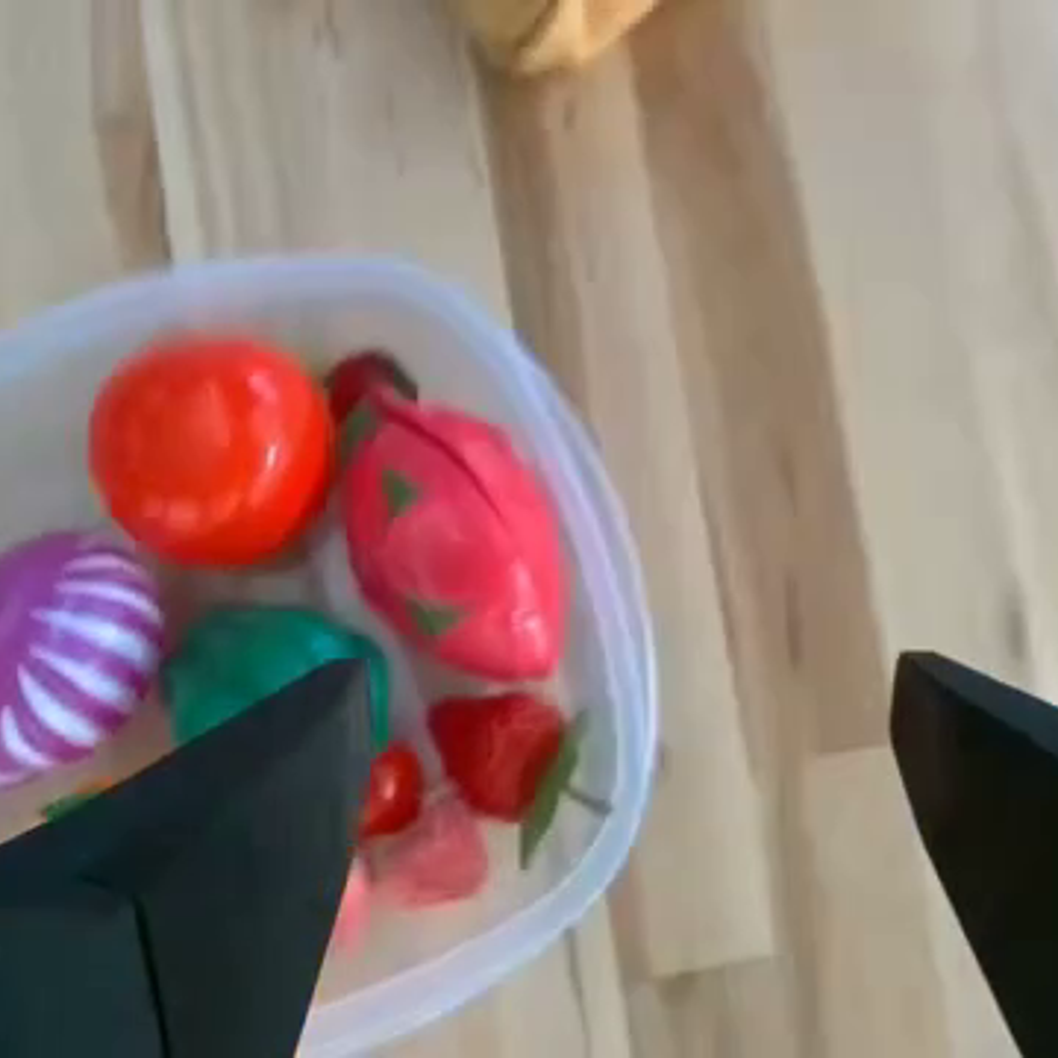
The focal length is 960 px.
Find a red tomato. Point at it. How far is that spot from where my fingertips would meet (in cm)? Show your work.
Where the fingertips would meet: at (645, 695), depth ≈ 10.9 cm
Red tomato: at (213, 424), depth ≈ 19.6 cm
Ahead = object depth - fingertip depth = 19.6 - 10.9 = 8.7 cm
Right of the fingertips ≈ -8.0 cm
Down from the fingertips ≈ -4.1 cm
Distance = √(ahead² + right² + down²) = √(8.7² + (-8.0)² + (-4.1)²) = 12.5 cm
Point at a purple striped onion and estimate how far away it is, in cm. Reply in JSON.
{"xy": [36, 650], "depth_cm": 18.9}
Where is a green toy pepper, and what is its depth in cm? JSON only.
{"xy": [251, 648], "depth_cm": 20.1}
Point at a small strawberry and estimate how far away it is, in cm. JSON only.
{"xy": [506, 736], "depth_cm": 21.3}
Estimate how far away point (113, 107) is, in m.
0.251
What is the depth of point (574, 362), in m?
0.260
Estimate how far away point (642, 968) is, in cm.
25.0
